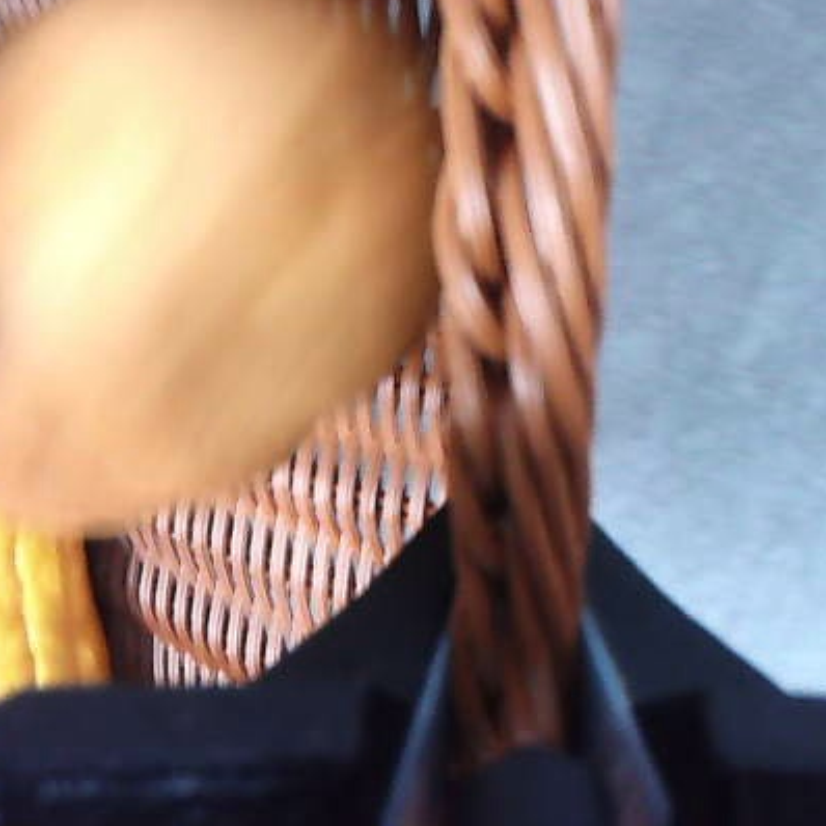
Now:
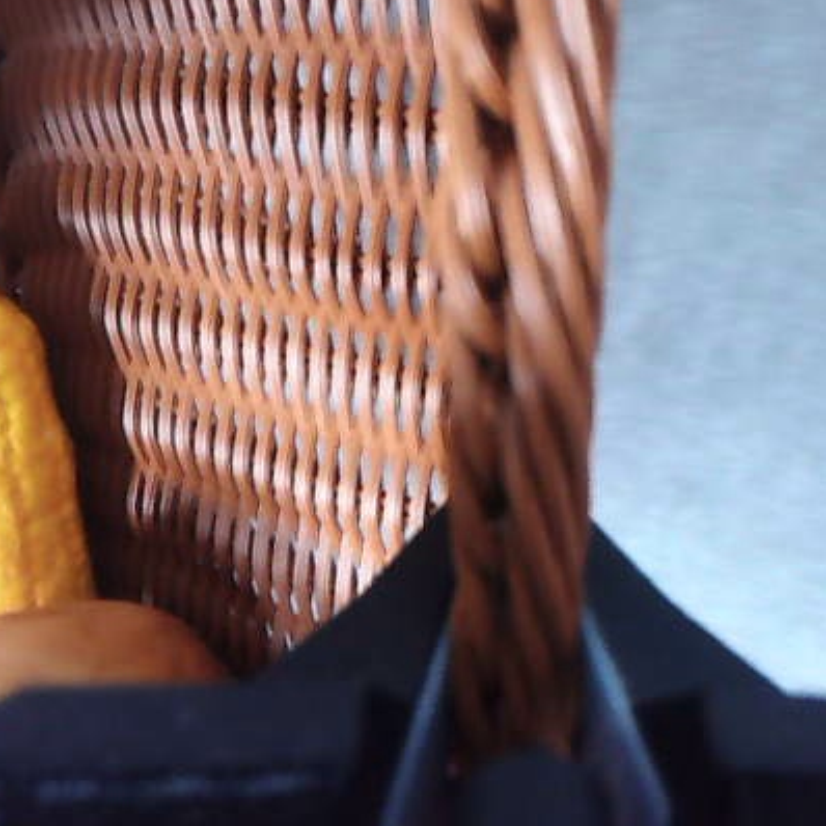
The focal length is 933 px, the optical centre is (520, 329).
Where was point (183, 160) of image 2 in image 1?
hidden
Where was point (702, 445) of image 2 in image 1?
[808, 482]
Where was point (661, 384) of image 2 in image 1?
[773, 416]
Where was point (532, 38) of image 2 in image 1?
moved
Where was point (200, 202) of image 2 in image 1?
hidden
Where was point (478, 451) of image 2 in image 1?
moved
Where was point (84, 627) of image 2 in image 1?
hidden
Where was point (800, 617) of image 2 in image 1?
out of view
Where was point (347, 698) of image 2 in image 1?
on the gripper
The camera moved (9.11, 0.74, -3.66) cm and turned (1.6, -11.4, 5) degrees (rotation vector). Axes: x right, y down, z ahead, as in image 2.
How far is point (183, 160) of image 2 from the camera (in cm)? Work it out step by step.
Match in image 1: hidden, so can't triangulate
Depth ≈ 18.7 cm
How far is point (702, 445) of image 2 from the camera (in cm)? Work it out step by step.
Match in image 1: (808, 482)
Lens distortion: small
Corrected for the turn = (808, 482) rotated by (-1.6, 11.4, -5) degrees = (1045, 487)
Shift in x = 1045 - 702 = 343 px
Pixels from centre = 1045 - 520 = 525 px
Depth = (focal length · move right - pixels from centre · move ahead) / shift = (933 · 9.11 - 525 · (-3.66)) / 343 = (8499.63 - (-1921.5)) / 343 = 10421.13 / 343 = 30.4 cm
